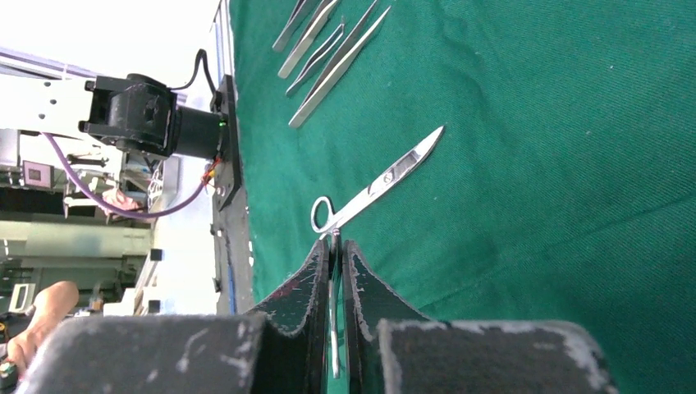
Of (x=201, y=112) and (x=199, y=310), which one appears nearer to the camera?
(x=201, y=112)

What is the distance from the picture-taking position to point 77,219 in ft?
13.501

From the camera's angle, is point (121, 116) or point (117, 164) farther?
point (117, 164)

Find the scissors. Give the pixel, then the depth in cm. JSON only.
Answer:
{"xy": [377, 187], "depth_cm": 21.3}

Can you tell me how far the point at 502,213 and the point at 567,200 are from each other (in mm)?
25

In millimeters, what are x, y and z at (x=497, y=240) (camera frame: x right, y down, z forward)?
(61, 17, 145)

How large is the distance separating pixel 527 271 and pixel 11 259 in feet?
16.863

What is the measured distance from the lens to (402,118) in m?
0.202

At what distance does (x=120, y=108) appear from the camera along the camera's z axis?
383 mm

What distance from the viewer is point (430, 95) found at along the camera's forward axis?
0.186 meters

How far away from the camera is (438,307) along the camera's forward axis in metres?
0.166

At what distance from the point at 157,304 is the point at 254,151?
57.8 cm

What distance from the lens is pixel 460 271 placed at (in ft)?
0.520

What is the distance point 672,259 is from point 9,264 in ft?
16.989

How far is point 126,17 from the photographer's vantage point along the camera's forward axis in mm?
629

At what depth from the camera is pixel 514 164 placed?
0.143 meters

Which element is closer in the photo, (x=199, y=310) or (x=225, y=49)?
(x=199, y=310)

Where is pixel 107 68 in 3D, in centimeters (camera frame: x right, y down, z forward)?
(-48.6, -26.4, 70.6)
